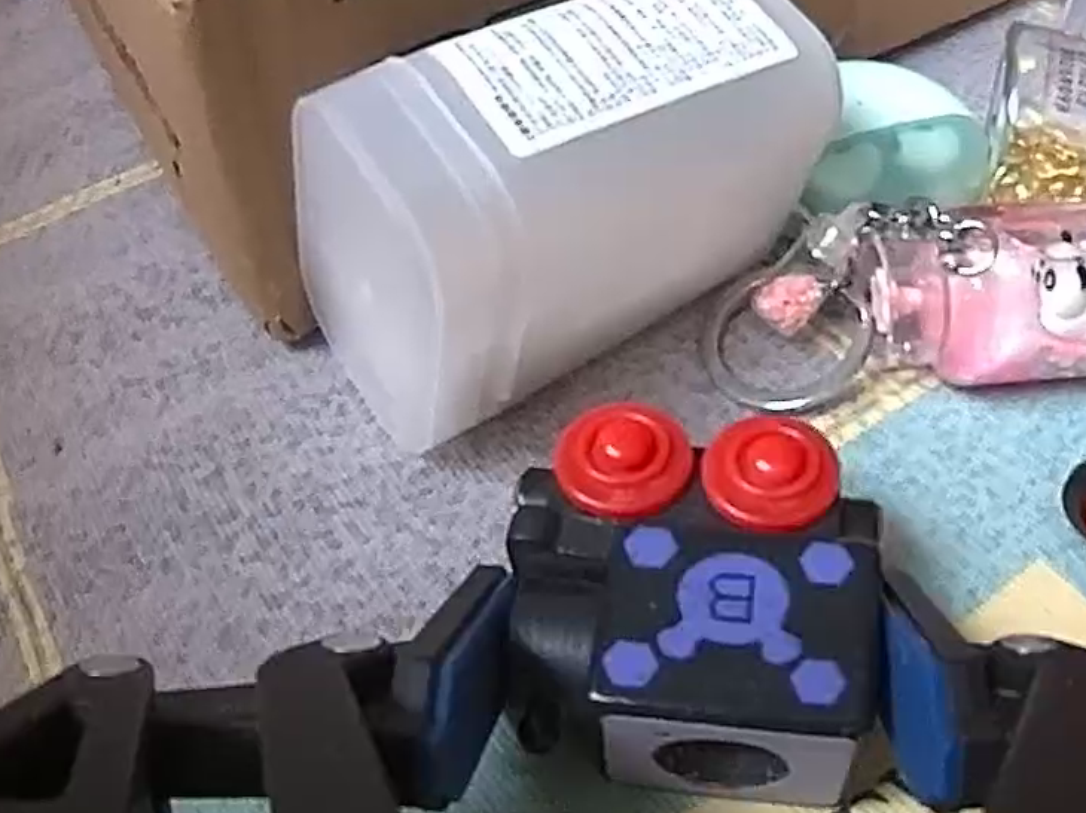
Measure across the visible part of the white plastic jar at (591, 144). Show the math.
Actual size ≈ 9.8 cm
Endpoints: (313, 305), (808, 20)
Size in pixels = √((808 - 313)² + (305 - 20)²) = 571 px
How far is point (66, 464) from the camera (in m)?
0.180
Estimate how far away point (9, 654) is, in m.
0.152
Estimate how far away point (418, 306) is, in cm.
15.5
